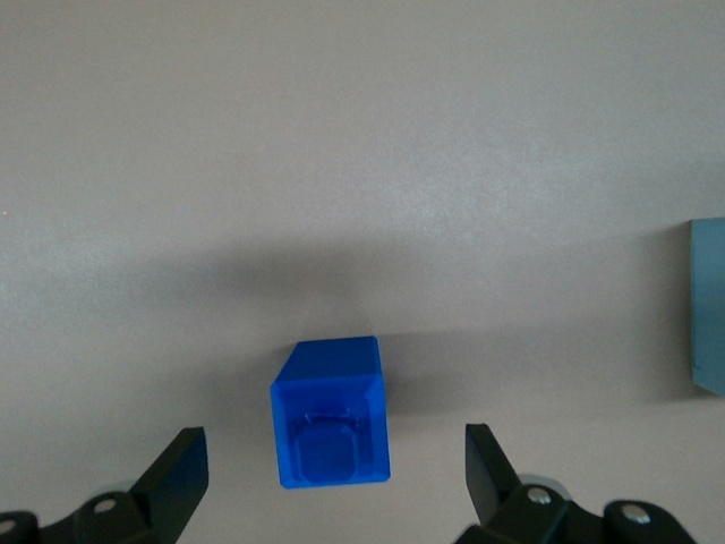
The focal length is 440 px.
> How far does point [143, 100] lie from the point of view of this shot?
23.6 cm
> Find the depth of point [605, 320].
24.1 cm
> Does point [696, 232] fall at a range of less than 10 cm from the camera?
no
> How far is point [143, 100] away from point [278, 333]?
14.8 cm
> Report the depth value at point [546, 472].
24.9 cm
> Work out how far point [20, 44] is from the camera's viewpoint.
23.5 cm
